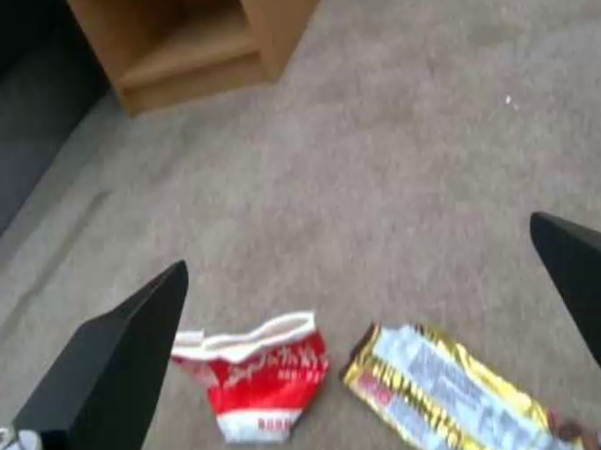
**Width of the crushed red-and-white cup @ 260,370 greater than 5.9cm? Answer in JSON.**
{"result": true}

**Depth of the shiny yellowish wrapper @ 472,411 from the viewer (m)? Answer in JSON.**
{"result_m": 0.318}

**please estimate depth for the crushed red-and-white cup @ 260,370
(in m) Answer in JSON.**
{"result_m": 0.378}

